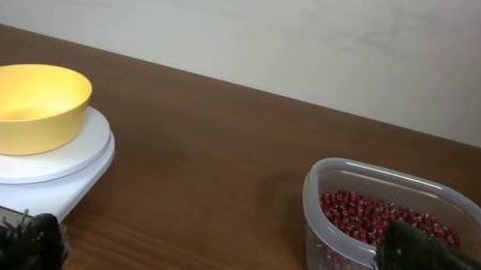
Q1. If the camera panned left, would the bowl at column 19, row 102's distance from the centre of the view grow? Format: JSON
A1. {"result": "no"}

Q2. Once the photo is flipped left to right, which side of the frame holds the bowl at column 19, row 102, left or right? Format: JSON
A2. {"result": "right"}

